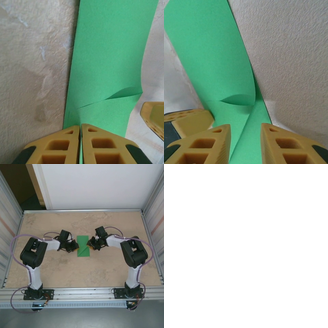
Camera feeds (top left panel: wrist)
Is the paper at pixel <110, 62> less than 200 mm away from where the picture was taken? yes
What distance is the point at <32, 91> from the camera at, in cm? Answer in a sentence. The camera sees the point at <32, 91> at a depth of 6 cm.
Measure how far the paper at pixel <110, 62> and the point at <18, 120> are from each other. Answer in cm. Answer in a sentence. The point at <18, 120> lies at a distance from the paper at pixel <110, 62> of about 7 cm.
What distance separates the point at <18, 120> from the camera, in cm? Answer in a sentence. The camera sees the point at <18, 120> at a depth of 6 cm.
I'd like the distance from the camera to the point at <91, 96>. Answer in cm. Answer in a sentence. The point at <91, 96> lies at roughly 9 cm from the camera.
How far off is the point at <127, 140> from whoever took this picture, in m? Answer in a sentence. The distance between the lens and the point at <127, 140> is 0.07 m.
